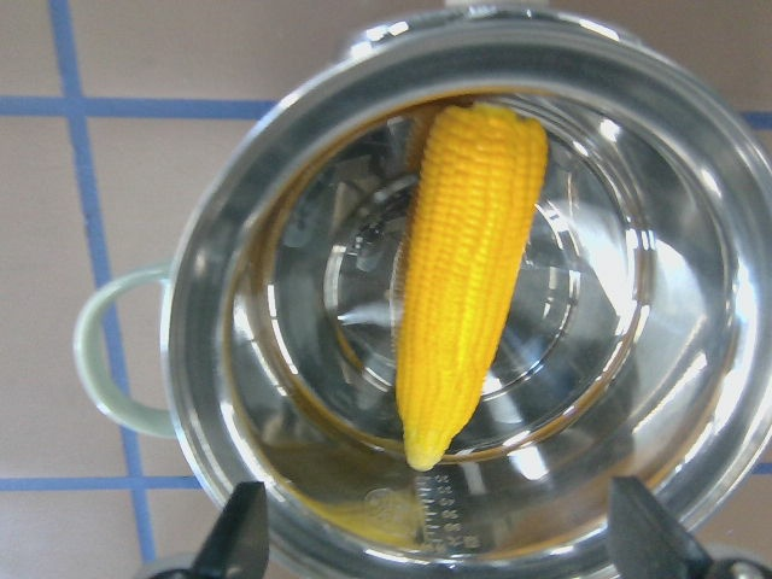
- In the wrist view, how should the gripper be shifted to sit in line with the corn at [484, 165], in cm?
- Right: 2.5 centimeters; up: 10.0 centimeters
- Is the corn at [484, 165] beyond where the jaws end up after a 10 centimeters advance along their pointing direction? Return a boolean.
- False
